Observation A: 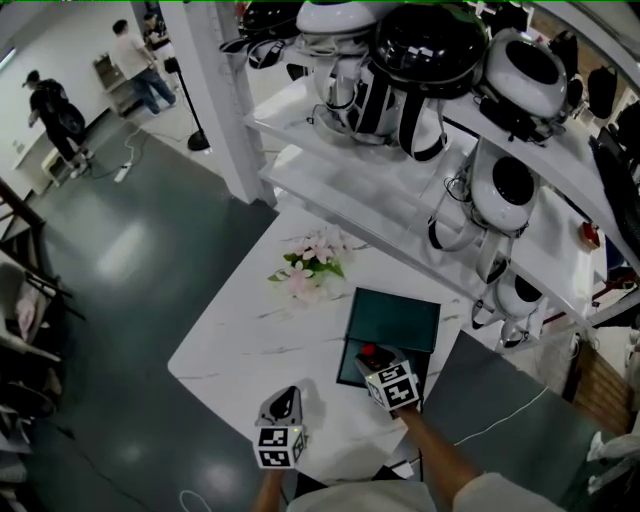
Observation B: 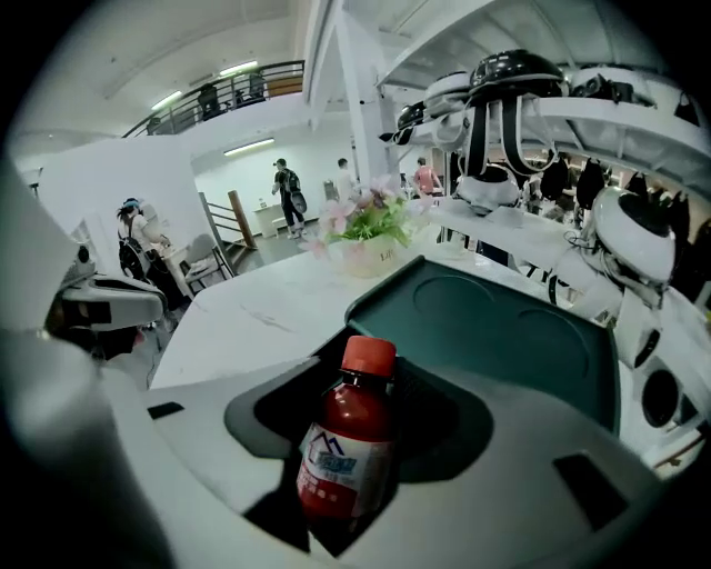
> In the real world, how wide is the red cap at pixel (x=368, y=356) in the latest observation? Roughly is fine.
2 centimeters.
